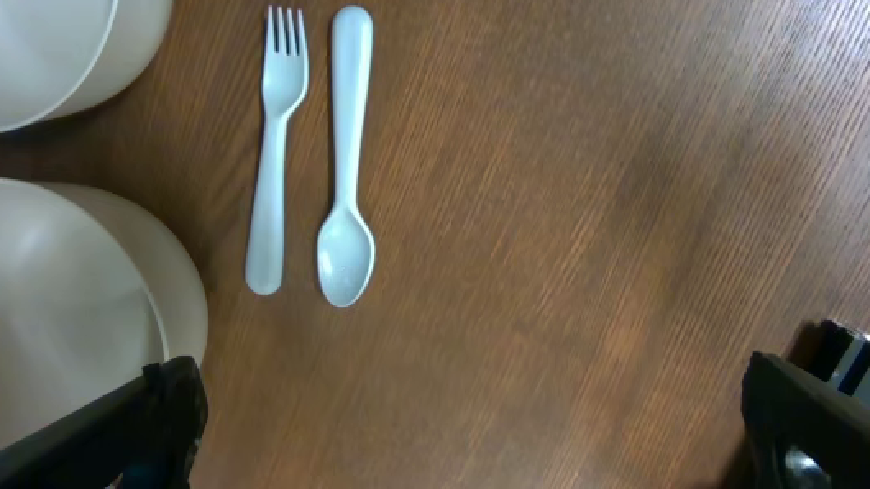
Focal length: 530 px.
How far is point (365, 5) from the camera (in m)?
0.28
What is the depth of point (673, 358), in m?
0.29
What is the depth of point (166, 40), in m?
0.30
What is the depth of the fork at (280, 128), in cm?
29.4
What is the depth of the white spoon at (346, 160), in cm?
28.7
